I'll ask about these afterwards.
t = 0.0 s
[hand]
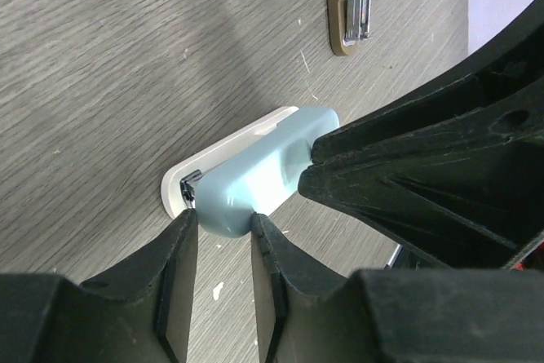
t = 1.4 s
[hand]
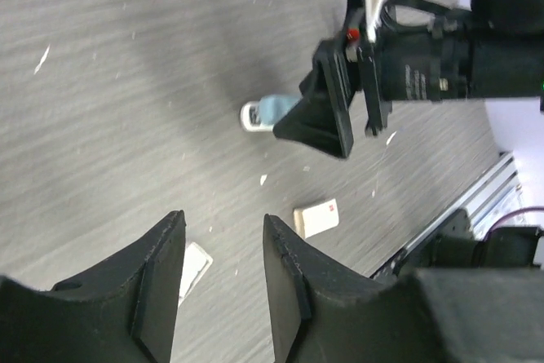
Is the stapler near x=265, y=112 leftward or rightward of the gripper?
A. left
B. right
B. right
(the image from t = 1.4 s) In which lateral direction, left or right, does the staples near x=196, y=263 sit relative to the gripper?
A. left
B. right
A. left
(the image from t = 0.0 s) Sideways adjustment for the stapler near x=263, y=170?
Right: 18 mm.
